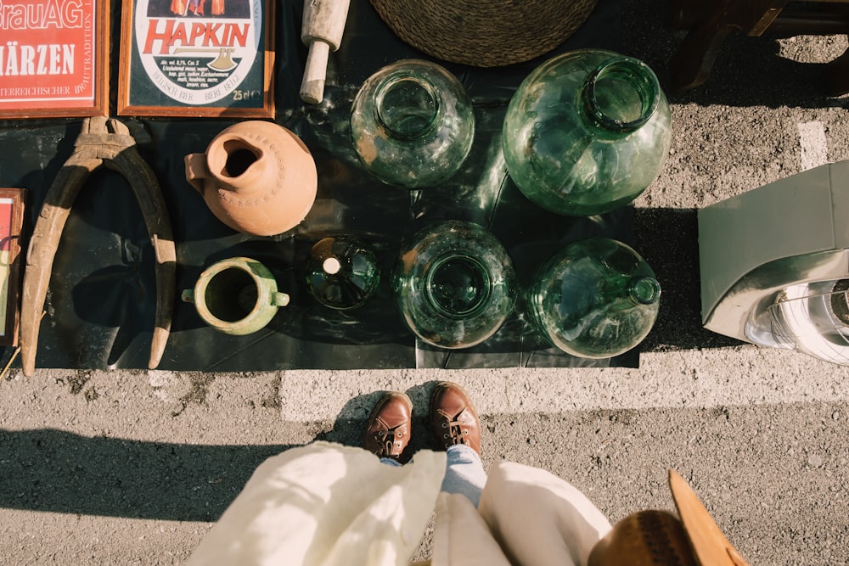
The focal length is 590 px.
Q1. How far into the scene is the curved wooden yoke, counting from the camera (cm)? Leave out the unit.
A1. 128

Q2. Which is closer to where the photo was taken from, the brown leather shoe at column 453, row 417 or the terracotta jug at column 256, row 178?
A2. terracotta jug

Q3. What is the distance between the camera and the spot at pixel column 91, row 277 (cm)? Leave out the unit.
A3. 134

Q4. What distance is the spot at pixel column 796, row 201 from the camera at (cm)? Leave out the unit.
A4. 112

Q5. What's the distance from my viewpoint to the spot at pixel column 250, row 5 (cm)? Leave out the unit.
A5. 132

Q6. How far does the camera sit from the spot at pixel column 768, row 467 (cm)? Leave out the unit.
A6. 152

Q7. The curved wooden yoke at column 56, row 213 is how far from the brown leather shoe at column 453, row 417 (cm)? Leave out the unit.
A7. 99

